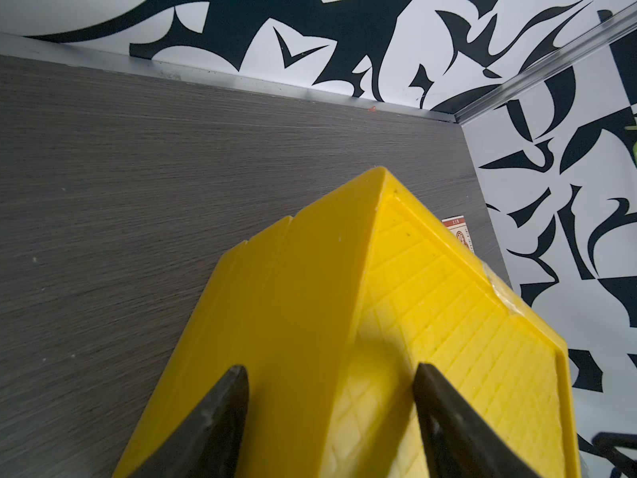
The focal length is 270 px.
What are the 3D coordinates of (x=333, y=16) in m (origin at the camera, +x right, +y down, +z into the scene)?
(0.018, -0.257, 0.321)

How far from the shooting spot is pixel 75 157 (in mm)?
234

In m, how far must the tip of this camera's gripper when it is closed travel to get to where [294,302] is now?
0.028

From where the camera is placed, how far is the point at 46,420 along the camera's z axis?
0.196m

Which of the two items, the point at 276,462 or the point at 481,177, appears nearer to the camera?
the point at 276,462

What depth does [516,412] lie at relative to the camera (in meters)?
0.129

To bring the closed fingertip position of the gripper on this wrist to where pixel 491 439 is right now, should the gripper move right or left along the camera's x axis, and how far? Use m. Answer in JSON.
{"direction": "right", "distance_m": 0.036}

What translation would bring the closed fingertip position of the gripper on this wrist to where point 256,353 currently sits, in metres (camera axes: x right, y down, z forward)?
(-0.026, -0.007, 0.005)

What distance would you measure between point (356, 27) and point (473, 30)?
23.3 centimetres

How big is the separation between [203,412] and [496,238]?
0.812 metres

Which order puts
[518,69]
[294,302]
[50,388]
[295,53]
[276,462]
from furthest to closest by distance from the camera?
[518,69]
[295,53]
[50,388]
[294,302]
[276,462]

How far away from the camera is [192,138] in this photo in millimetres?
295

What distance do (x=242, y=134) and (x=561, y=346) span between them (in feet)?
1.161

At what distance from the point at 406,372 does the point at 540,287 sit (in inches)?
34.17

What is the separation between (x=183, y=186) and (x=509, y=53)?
66.9cm

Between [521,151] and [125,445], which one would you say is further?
[521,151]

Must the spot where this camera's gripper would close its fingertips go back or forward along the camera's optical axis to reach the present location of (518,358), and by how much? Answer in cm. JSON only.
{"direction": "forward", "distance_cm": 4.4}

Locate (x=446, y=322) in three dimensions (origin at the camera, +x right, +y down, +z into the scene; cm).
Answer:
(5.1, 3.1, 10.6)

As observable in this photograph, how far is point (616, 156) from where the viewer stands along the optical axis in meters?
0.560

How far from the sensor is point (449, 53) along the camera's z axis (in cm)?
46.9

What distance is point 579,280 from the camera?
0.653 metres

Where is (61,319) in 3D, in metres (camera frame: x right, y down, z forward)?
(-0.194, 0.057, 0.210)

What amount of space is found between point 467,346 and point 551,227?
2.577 ft

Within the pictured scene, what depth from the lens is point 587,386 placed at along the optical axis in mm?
683

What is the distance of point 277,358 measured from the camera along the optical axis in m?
0.089

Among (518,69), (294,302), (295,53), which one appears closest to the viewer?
(294,302)

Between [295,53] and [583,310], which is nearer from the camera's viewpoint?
[295,53]
